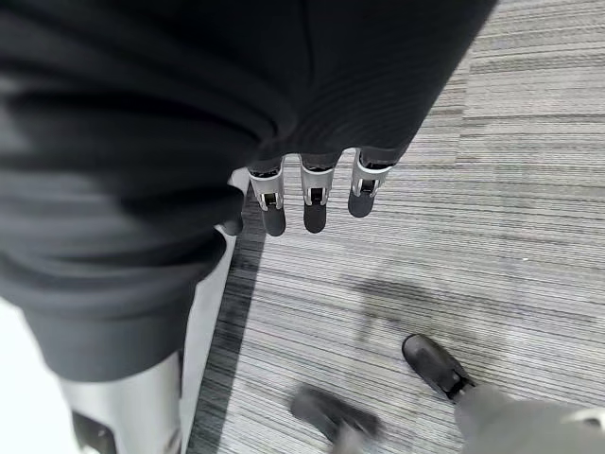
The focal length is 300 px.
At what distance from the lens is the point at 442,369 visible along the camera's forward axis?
0.508m

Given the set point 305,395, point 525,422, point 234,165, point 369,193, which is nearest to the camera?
point 234,165

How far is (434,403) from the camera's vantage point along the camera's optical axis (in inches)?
21.80

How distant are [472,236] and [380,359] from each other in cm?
29.4

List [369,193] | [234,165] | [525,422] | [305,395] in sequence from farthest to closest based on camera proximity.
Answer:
[305,395]
[525,422]
[369,193]
[234,165]

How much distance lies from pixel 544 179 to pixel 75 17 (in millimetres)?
696

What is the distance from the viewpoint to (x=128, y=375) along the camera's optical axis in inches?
2.65

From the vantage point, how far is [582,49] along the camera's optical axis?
0.527 m

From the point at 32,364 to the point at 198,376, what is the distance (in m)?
0.294

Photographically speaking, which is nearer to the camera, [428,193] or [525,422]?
[525,422]

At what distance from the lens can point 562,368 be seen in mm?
493

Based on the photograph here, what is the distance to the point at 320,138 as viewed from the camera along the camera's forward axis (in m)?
0.083

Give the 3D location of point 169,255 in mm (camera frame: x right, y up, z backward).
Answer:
(-25, -3, -63)

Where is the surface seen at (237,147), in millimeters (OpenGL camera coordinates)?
(-11, 21, -65)

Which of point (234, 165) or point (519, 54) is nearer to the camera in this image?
point (234, 165)

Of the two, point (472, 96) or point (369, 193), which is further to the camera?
point (472, 96)

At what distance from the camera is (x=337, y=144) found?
9.0 cm

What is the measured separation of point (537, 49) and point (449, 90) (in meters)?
0.161

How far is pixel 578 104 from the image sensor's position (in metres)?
0.524

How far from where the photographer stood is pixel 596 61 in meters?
0.518

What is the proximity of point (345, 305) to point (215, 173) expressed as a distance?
60.1cm

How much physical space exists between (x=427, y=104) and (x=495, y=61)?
2.282ft

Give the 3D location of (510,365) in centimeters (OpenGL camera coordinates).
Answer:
(38.7, -21.6, -52.1)
